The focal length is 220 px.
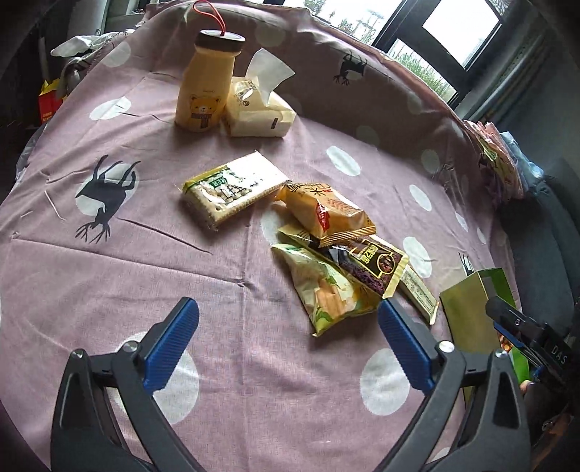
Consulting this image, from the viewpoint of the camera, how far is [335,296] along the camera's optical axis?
176 mm

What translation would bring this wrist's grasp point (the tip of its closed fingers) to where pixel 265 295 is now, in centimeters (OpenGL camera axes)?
(-2.0, -1.3, -4.8)

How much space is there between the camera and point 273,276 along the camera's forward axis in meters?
0.190

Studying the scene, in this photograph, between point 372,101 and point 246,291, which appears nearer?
point 246,291

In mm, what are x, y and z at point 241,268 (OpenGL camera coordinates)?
(-41, -26, -183)

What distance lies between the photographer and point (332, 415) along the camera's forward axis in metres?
0.135

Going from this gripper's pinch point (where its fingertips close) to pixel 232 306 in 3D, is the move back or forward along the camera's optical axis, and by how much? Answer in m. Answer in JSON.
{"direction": "forward", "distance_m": 0.032}

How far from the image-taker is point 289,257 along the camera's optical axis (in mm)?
194

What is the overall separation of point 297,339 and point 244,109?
268 millimetres

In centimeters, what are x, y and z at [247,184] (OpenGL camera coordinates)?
(-4.3, 5.2, -21.3)

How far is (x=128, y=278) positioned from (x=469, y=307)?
1.228 ft

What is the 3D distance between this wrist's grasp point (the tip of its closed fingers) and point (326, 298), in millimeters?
56

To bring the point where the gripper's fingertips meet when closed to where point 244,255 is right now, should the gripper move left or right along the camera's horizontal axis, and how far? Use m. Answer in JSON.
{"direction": "left", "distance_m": 0.040}

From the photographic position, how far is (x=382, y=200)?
331 millimetres

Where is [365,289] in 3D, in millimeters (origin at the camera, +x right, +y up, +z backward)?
(67, -47, -188)

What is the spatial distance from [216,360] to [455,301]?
300 mm

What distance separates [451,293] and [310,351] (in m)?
0.225

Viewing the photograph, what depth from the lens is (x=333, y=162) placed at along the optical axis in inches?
13.01

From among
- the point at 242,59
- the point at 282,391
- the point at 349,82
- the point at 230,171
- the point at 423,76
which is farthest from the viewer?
the point at 423,76

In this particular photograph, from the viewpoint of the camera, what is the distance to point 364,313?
0.193m

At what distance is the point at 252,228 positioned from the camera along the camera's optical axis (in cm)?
20.8

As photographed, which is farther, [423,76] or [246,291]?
[423,76]

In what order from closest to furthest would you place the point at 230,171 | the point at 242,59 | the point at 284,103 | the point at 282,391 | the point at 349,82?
the point at 282,391
the point at 230,171
the point at 284,103
the point at 242,59
the point at 349,82

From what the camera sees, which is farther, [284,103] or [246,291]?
[284,103]

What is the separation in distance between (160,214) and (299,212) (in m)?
0.132

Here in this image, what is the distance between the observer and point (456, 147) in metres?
0.490
